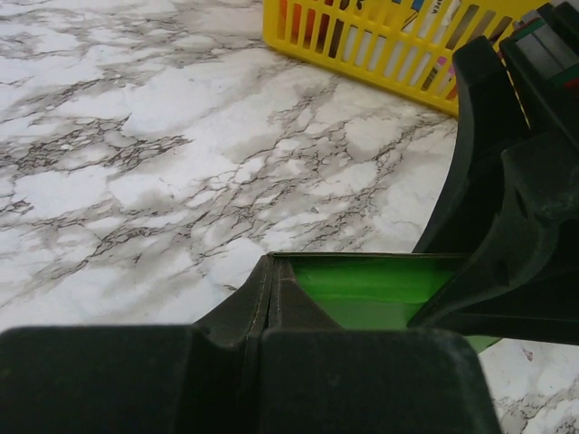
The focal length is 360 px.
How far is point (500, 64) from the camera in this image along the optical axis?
9.7cm

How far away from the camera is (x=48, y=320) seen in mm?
197

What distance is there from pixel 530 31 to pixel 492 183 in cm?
5.0

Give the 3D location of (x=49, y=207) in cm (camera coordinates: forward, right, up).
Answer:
(23.5, -16.3, 0.9)

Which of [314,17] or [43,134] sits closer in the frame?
[43,134]

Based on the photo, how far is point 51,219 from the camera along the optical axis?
23.1cm

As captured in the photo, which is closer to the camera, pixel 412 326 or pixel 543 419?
pixel 412 326

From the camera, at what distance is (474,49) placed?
0.105 meters

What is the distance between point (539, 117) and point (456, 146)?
0.038 meters

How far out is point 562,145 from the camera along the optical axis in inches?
2.98

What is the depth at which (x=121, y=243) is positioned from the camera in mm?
231

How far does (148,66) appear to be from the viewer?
1.104 feet

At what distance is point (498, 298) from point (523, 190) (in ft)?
0.233

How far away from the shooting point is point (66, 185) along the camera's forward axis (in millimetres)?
247

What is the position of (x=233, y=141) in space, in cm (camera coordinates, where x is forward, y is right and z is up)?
(30.3, -5.0, 6.8)

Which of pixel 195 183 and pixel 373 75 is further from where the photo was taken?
pixel 373 75

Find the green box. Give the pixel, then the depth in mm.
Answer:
(380, 289), 151 mm

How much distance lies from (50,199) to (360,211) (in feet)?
0.741
